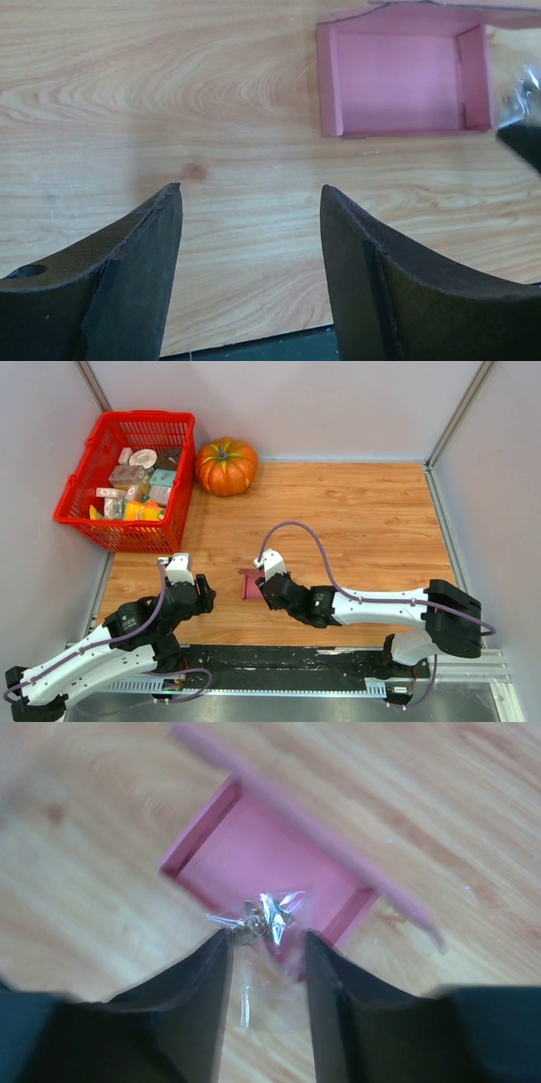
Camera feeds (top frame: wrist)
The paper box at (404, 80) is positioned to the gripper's right.
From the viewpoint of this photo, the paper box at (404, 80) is 31cm away.
